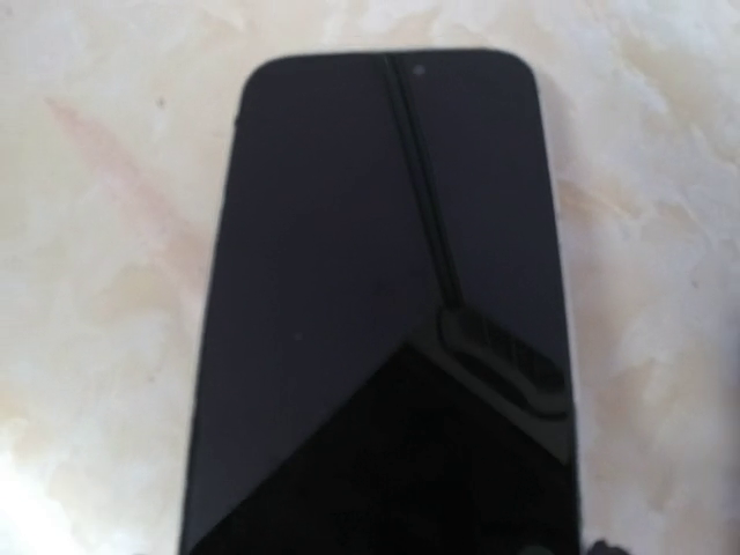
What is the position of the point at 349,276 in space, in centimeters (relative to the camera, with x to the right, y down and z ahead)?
(-0.3, 0.0, 12.7)

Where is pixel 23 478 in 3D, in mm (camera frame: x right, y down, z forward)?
(-82, 48, 126)

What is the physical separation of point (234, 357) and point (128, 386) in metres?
0.028

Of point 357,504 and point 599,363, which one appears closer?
point 357,504

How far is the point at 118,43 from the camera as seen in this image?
0.467 ft

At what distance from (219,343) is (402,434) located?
4.4 centimetres

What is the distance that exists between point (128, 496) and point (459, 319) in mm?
86

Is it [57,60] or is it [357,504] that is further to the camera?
[57,60]

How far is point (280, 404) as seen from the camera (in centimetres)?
12.3

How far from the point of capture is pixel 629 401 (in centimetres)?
14.1

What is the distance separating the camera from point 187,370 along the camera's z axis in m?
0.133

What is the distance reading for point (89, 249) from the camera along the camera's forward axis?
0.442 ft

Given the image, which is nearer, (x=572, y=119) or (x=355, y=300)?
(x=355, y=300)

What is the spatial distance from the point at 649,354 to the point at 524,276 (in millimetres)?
46

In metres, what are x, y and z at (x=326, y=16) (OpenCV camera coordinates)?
(-0.010, -0.069, 0.148)

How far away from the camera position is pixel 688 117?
0.505 feet

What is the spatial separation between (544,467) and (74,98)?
0.471 ft

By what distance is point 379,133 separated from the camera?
132 millimetres

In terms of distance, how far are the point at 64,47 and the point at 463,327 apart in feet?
0.411

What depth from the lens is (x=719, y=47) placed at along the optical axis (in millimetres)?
159

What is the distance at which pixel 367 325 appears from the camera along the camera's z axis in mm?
125
